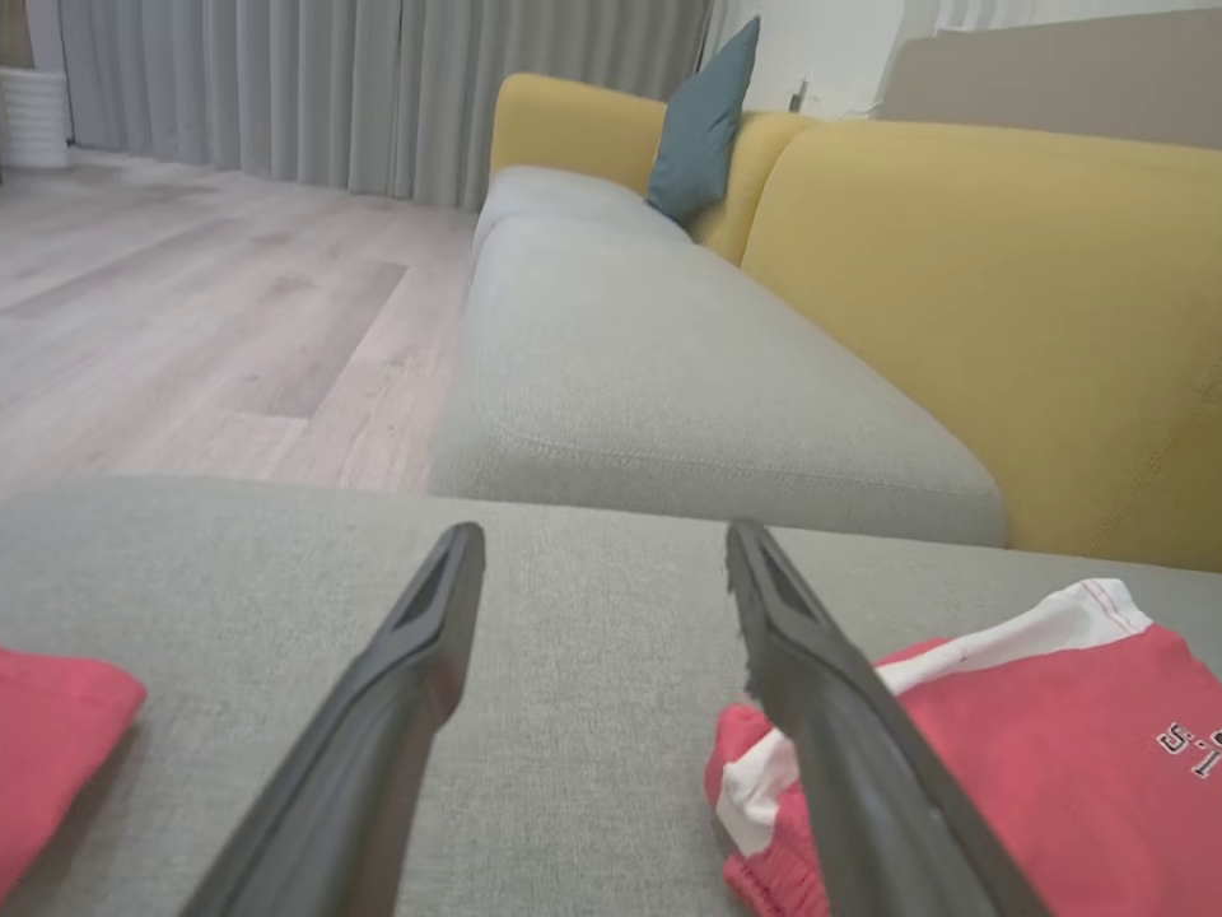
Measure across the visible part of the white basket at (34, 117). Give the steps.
Actual size: about 34.9 cm
Edges: (34, 70), (35, 167)
Size in pixels = sqrt((35 - 34)^2 + (167 - 70)^2) = 97 px
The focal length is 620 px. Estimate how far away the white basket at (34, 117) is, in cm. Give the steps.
Distance = focal length * actual size / size in pixels = 620 * 34.9 / 97 = 223.1 cm
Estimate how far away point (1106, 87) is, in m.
0.938
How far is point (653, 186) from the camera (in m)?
1.873
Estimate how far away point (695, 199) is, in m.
1.700
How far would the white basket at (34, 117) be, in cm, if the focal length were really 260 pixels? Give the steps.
Distance = focal length * actual size / size in pixels = 260 * 34.9 / 97 = 93.5 cm
